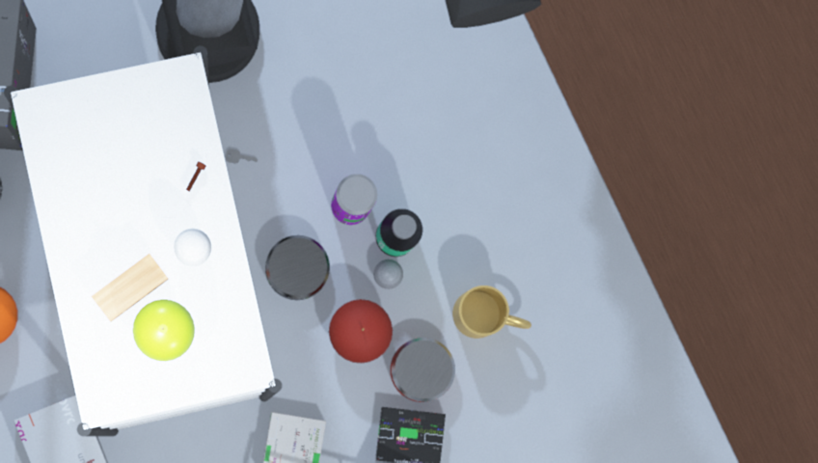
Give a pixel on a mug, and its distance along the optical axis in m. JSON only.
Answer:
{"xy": [484, 313], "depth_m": 2.713}

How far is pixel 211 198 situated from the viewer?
2138mm

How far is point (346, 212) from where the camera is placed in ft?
8.487

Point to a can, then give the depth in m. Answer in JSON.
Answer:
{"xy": [422, 369], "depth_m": 2.667}

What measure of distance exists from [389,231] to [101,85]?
0.578 metres

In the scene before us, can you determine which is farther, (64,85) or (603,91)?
(603,91)

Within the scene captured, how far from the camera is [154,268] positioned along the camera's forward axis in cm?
210.3

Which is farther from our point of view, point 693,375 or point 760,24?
point 760,24

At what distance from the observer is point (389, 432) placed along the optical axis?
2664mm

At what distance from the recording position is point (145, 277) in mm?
2102

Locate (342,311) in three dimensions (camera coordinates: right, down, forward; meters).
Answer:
(-0.086, 0.104, 2.639)

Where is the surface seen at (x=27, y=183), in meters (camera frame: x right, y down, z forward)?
(-0.506, -0.063, 2.679)

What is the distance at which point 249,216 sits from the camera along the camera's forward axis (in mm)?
2701

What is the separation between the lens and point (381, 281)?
2675mm

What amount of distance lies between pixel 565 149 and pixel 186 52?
1.778 ft

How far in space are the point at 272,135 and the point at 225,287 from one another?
0.615 metres

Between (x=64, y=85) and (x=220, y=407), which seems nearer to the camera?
(x=64, y=85)

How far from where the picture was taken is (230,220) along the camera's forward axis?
213.7cm

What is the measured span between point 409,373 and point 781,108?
1287 mm
